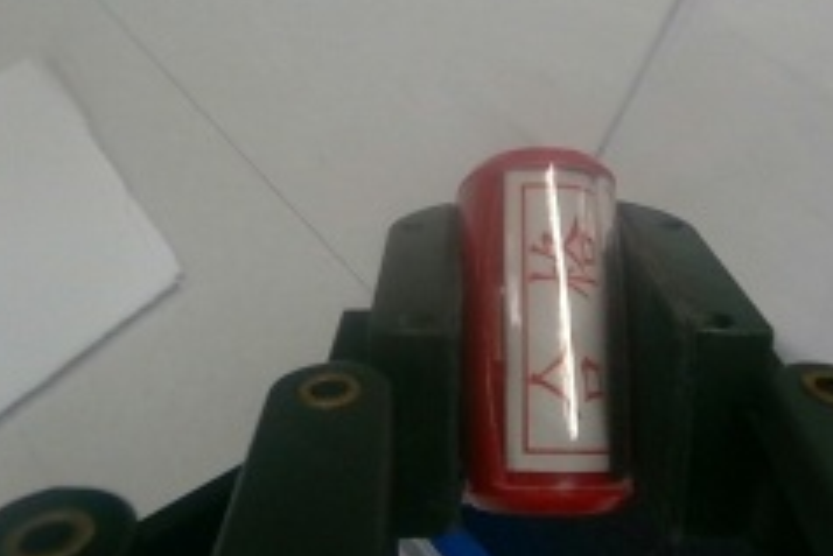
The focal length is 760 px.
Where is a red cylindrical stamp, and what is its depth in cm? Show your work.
Position in the image: (537, 208)
Edge pixels: (536, 148), (548, 512)
Span in the image = sqrt((548 - 536)**2 + (512 - 148)**2) = 364 px
Physical span ~ 4.3 cm
Distance = focal length * physical span / span in the image = 760 * 4.3 / 364 = 9.0 cm
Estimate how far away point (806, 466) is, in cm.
6.2
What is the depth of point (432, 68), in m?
0.246
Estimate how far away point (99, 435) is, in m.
0.193
